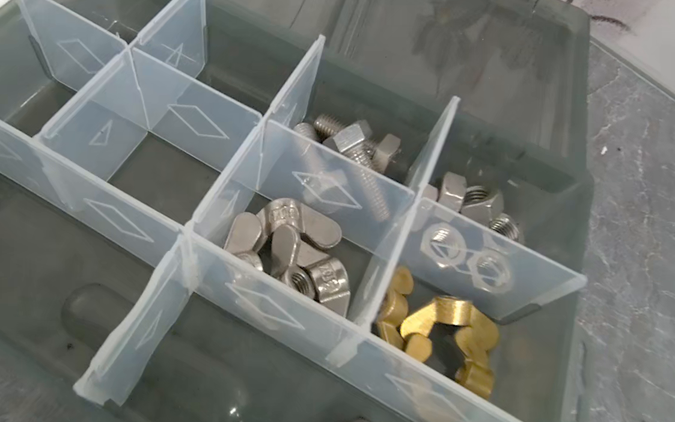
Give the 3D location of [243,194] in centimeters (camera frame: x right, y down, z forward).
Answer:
(-4.7, -0.7, 19.6)

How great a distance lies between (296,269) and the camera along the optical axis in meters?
0.187

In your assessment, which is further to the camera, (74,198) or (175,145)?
(175,145)

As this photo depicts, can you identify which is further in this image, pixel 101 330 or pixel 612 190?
pixel 612 190

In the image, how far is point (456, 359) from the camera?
205 mm

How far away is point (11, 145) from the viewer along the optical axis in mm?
150

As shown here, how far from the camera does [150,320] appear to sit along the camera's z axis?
14.1 cm

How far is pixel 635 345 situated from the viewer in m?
0.241

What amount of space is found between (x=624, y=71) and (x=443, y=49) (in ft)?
0.479

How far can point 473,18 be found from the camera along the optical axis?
357 mm

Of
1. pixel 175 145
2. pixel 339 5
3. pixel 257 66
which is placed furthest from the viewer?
pixel 339 5

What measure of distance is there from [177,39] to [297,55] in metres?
0.066

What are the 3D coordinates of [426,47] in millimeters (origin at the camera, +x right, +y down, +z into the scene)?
(61, -111, 326)

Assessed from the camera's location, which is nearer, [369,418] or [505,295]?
[369,418]

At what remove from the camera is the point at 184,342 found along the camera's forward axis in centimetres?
17.2

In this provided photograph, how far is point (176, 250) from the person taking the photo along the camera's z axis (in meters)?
0.138

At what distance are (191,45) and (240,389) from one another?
0.593 ft

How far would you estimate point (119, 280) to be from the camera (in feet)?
0.583

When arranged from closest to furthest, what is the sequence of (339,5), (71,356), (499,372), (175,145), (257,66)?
(71,356) → (499,372) → (175,145) → (257,66) → (339,5)

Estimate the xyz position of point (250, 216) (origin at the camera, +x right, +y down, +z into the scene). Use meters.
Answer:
(-0.045, 0.003, 0.199)

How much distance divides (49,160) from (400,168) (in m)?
0.184

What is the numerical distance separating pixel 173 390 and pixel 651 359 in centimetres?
24.4

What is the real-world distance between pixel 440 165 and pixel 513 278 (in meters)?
0.072
